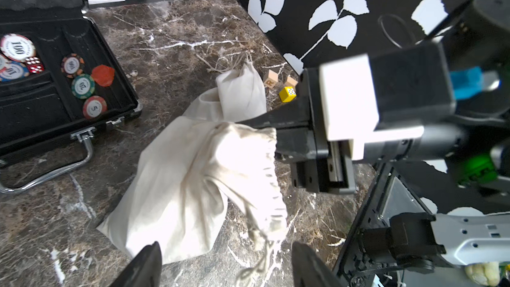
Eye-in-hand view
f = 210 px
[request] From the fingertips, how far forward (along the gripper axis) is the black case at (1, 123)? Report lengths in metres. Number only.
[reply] 0.20
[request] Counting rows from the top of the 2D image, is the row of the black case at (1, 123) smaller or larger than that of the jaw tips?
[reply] Smaller.
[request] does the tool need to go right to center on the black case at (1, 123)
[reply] No.
